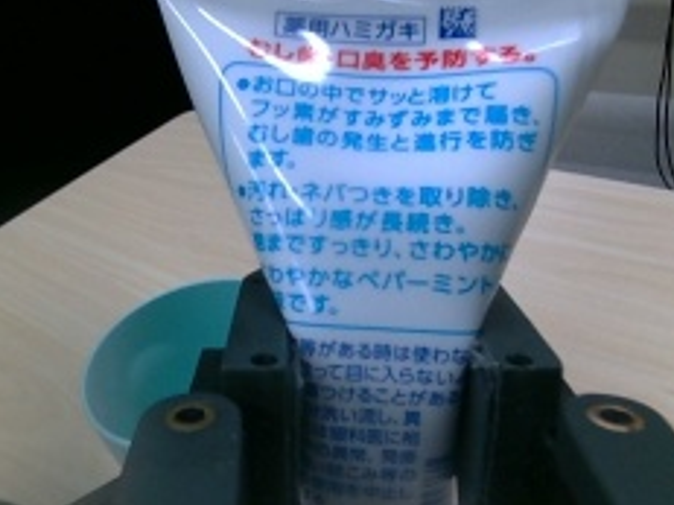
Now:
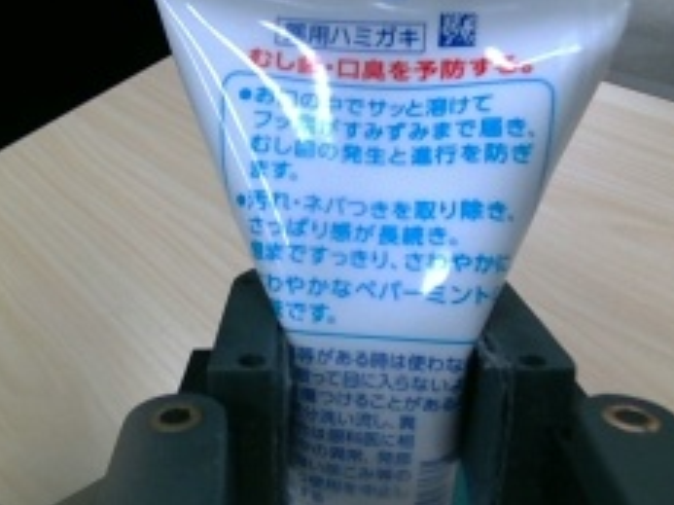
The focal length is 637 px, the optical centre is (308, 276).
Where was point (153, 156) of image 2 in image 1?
[92, 234]
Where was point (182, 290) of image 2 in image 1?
hidden
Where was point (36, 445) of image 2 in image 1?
[23, 429]
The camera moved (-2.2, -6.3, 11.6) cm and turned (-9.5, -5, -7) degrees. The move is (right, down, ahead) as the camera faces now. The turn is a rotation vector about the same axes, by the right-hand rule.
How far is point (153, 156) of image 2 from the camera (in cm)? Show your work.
Same point in image 1: (92, 234)
Lens distortion: small
Without the rotation = (92, 234) rotated by (9.5, 5, 7) degrees = (160, 105)
Disparity in y = 105 - 156 = -51 px
Pixels from centre = 105 - 276 = -171 px
Depth = (focal length × move down - pixels from centre × move ahead) / disparity = (637 × (-6.3) - (-171) × 11.6) / (-51) = (-4013.1 - (-1983.6)) / (-51) = -2029.5 / (-51) = 39.8 cm
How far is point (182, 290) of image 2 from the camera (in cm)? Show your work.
Same point in image 1: hidden, so can't triangulate
Depth by eye ≈ 31.0 cm
